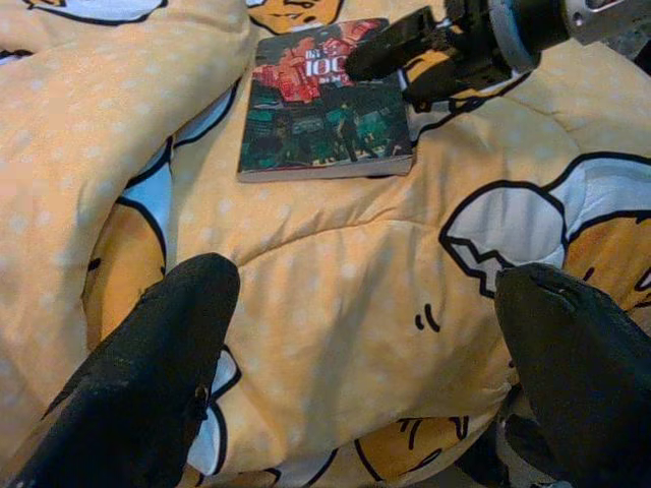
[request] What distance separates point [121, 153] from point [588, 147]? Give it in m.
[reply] approximately 0.36 meters
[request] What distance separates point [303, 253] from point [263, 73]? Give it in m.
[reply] approximately 0.19 meters
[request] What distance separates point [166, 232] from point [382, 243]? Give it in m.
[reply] approximately 0.15 meters
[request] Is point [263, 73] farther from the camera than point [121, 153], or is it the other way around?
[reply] point [263, 73]
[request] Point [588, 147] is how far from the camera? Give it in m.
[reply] approximately 0.35 meters
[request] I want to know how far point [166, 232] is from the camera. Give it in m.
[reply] approximately 0.29 meters
